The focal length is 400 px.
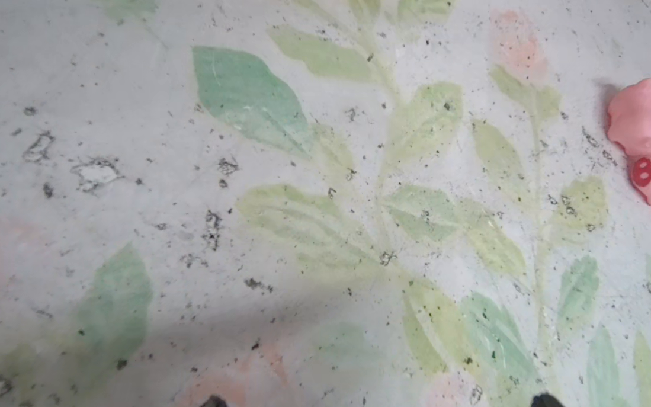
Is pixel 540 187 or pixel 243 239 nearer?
pixel 243 239

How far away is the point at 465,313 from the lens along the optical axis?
0.160 m

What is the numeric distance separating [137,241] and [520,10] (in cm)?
23.7

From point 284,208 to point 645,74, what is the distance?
0.290 m

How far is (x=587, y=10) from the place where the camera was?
256 mm

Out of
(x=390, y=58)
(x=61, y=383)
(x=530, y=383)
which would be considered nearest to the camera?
(x=61, y=383)

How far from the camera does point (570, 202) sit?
0.650 feet

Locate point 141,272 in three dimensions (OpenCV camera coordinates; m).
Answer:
(-0.054, 0.019, 0.130)

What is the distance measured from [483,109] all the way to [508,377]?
0.120 meters

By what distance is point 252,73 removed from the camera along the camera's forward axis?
159 mm

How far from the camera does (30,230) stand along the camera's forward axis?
12.5 cm

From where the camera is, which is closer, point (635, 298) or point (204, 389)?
point (204, 389)

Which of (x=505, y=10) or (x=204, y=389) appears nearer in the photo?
(x=204, y=389)

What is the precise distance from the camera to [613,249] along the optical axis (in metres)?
0.199

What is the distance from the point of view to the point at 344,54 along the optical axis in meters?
0.176

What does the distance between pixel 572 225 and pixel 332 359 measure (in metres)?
0.145

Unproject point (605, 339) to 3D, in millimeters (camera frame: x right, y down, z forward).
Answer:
(139, 63, 181)

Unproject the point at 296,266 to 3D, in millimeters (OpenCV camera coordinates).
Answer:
(-9, 20, 144)

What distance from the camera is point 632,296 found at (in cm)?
19.5

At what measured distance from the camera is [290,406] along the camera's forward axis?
131 mm

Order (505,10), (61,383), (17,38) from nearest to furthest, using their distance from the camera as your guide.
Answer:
(61,383)
(17,38)
(505,10)

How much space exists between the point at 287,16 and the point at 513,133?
0.406ft
